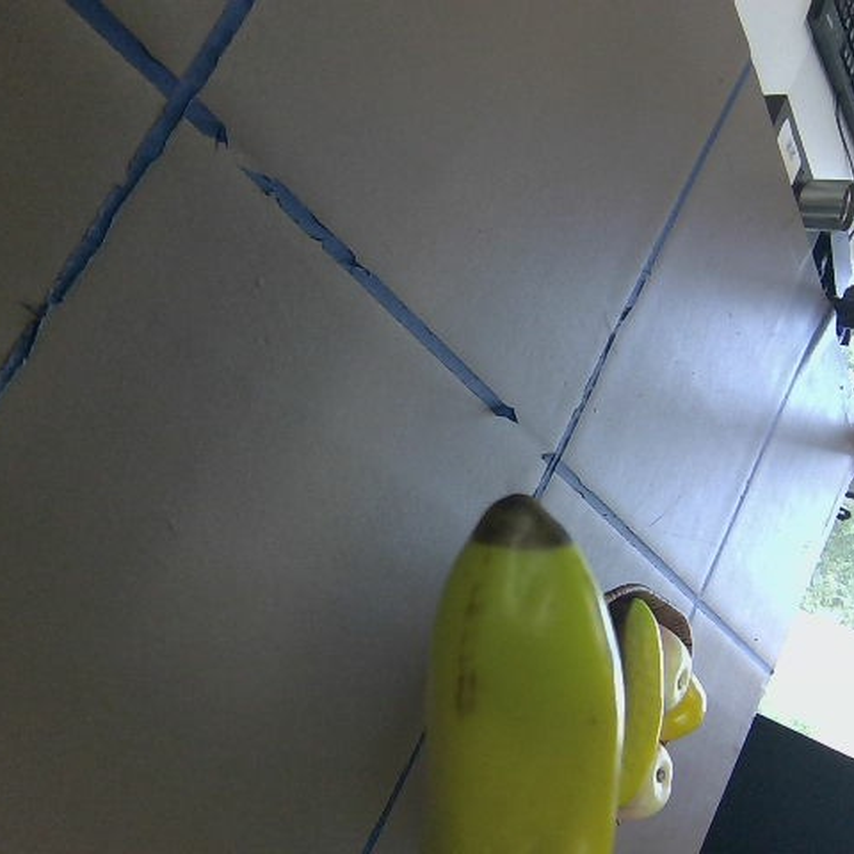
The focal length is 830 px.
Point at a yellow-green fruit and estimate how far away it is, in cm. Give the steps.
Location: (523, 680)
Opposite edges: (430, 674), (620, 678)
Span in pixels = √((620 − 430)² + (678 − 674)²) = 190 px
Actual span ≈ 3.1 cm
Distance from the camera = focal length × actual span ÷ span in pixels = 830 × 3.1 ÷ 190 = 13.5 cm
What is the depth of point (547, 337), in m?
0.593
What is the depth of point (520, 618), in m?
0.134
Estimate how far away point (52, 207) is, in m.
0.325
